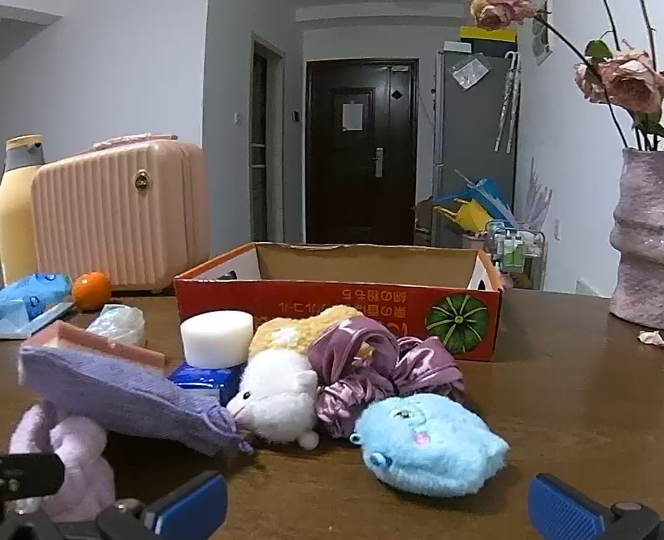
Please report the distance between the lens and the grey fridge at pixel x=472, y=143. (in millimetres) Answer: About 3050 millimetres.
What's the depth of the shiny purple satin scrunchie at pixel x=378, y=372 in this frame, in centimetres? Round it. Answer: About 31 centimetres.
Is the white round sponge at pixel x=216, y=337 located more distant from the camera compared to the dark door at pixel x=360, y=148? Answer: No.
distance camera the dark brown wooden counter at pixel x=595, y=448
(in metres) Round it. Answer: About 0.27 metres.
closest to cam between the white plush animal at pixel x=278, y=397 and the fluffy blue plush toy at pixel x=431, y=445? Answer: The fluffy blue plush toy.
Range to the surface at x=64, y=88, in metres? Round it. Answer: About 3.02 metres.
